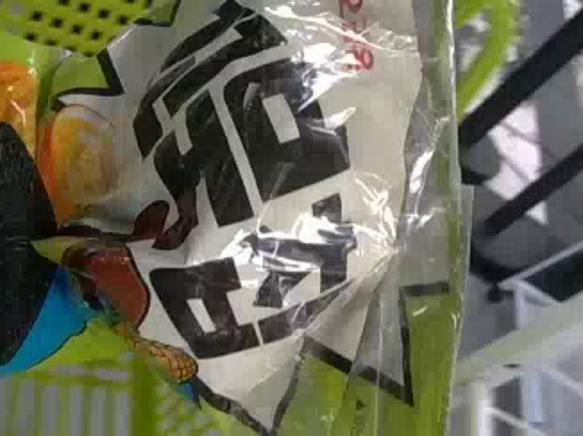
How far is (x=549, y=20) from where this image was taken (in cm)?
351.8

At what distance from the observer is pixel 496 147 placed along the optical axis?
2482mm

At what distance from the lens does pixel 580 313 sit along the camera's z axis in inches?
12.16

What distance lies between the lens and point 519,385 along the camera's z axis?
177.2cm

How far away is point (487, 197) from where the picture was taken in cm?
231.3

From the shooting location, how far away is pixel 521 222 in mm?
2318

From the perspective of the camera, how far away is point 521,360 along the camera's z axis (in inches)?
13.09

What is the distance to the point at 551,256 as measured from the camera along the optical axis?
7.476 feet

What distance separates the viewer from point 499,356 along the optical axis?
0.340 metres
